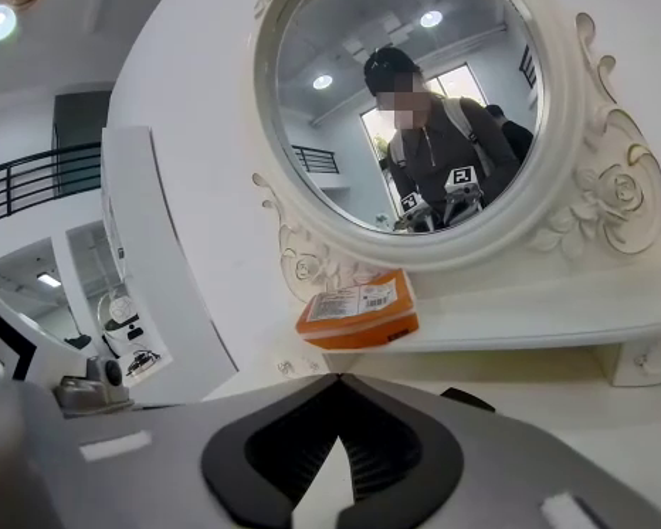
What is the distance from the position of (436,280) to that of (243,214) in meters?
0.47

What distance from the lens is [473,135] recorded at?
0.22m

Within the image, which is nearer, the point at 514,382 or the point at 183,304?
the point at 514,382

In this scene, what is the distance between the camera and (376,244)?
12.52 inches

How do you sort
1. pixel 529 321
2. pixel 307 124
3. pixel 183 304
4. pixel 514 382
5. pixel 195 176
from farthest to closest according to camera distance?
pixel 183 304 > pixel 195 176 > pixel 307 124 > pixel 514 382 > pixel 529 321

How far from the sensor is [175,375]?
2.595 feet

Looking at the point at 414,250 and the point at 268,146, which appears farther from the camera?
the point at 268,146

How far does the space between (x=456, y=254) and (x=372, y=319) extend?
5.60 inches

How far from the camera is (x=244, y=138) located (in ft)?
1.38

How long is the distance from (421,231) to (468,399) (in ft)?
0.74

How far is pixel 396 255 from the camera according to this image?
0.995 feet

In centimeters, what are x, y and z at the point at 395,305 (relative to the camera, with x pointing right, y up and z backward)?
(7.3, -4.7, -23.3)

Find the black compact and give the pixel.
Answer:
[470,402]

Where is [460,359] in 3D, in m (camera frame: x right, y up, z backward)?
(0.193, -0.141, -0.269)

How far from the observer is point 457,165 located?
241 mm

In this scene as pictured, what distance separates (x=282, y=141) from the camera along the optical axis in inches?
15.33

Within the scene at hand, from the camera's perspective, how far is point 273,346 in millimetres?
381

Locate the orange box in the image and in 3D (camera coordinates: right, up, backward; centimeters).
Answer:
[358,314], at (3.3, -6.1, -25.3)

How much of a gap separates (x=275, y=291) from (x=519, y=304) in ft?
1.65
